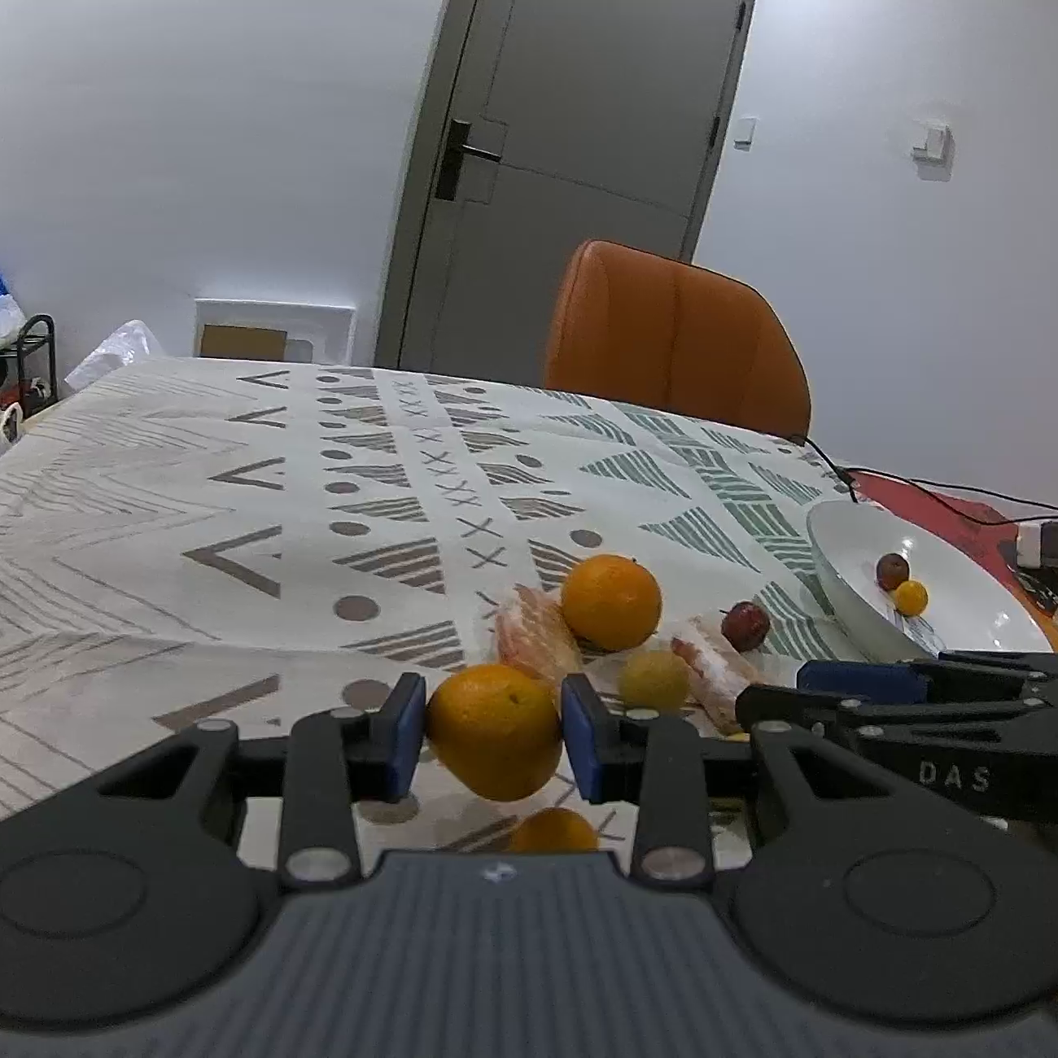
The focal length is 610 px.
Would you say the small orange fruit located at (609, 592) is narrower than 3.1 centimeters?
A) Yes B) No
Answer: B
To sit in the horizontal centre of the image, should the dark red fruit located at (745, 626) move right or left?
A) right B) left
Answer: B
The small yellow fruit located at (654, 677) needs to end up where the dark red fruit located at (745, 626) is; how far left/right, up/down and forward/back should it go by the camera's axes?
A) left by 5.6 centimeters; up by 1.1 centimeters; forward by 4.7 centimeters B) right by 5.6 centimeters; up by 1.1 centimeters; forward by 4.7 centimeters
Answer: B
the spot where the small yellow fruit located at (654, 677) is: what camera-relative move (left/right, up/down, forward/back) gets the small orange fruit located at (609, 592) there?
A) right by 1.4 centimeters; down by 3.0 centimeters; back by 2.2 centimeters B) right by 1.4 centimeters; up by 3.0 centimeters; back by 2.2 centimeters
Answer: A
